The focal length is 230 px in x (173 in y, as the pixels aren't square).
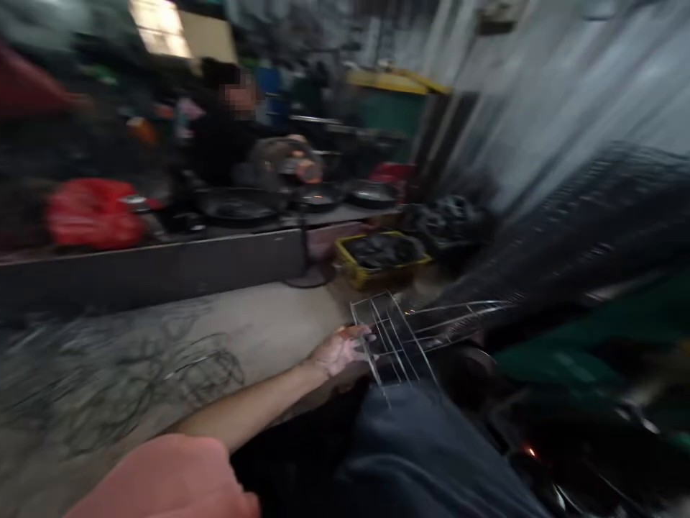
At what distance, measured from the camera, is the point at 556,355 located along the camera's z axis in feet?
2.36

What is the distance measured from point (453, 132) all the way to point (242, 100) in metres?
1.29

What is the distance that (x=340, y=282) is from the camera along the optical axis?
1340mm

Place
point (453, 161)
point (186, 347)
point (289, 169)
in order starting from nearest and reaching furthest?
1. point (289, 169)
2. point (186, 347)
3. point (453, 161)

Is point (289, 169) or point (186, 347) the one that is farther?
point (186, 347)

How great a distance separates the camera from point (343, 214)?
128.2cm

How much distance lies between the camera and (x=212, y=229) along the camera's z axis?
1025 mm

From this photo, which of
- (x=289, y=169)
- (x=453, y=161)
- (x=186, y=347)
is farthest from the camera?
(x=453, y=161)

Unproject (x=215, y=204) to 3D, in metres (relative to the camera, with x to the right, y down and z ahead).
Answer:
(-0.633, -0.353, 1.157)

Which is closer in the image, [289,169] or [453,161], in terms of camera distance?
[289,169]

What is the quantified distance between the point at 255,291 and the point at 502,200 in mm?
1647

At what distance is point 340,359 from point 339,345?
0.03 meters

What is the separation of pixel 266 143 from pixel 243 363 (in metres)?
1.20

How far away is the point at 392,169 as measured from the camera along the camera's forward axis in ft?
5.49

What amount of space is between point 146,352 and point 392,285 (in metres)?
1.18

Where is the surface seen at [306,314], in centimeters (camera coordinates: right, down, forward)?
(-20.2, 39.5, 120.8)

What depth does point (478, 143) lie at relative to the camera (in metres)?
1.44

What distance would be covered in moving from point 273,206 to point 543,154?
1442 millimetres

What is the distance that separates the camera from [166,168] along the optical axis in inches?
59.45

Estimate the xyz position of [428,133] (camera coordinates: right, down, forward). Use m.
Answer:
(0.593, -1.180, 1.623)

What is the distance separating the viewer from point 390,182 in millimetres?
1686

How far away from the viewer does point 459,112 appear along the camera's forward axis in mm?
1446
